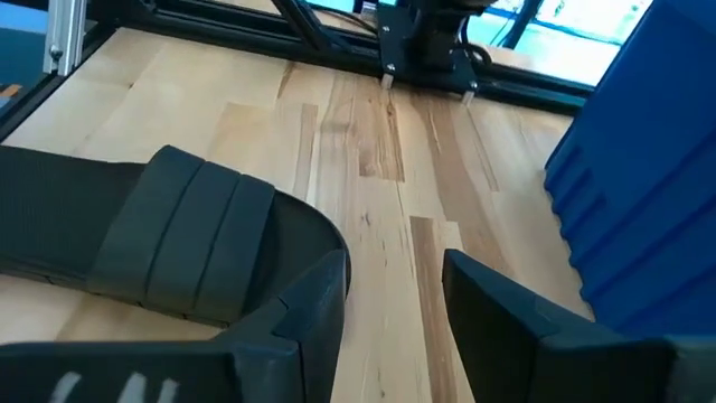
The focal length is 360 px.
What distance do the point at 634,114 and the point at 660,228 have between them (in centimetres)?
9.4

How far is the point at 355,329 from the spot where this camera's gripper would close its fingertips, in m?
0.140

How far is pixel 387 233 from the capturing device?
0.292 meters

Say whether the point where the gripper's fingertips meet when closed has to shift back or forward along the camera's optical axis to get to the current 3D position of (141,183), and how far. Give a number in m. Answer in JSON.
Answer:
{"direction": "forward", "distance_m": 0.083}

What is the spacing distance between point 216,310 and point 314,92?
27.8 centimetres

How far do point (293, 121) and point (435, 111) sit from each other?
174 millimetres

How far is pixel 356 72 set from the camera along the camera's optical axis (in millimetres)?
447

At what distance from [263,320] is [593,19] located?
12.065ft

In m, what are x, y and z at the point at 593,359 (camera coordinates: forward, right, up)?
(0.047, 0.030, -0.020)

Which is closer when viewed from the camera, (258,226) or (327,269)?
(327,269)

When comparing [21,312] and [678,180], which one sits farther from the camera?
[678,180]

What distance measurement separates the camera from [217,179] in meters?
0.215

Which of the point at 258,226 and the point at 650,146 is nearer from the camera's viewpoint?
the point at 258,226

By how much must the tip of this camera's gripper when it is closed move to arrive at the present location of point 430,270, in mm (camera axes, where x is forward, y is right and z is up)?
(168, 40, -33)

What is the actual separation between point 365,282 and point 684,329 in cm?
19.3

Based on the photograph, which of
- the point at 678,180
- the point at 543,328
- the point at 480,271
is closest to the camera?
the point at 543,328

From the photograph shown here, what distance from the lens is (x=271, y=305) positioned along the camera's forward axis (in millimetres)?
71

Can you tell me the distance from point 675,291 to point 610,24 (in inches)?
140.15

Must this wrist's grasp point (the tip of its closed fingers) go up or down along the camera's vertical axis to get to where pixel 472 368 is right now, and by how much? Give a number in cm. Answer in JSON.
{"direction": "down", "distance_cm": 2.0}

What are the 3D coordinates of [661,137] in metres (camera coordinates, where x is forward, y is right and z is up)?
(0.245, 0.203, 0.045)

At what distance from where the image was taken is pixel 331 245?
0.238 m

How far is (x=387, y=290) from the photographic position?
258 millimetres

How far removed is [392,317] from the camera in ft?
0.804

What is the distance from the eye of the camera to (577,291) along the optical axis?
0.297 m

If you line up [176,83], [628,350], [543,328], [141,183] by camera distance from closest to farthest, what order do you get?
[628,350], [543,328], [141,183], [176,83]

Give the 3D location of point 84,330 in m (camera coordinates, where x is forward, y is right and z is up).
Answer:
(0.197, -0.153, -0.070)

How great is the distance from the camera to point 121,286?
6.96 inches
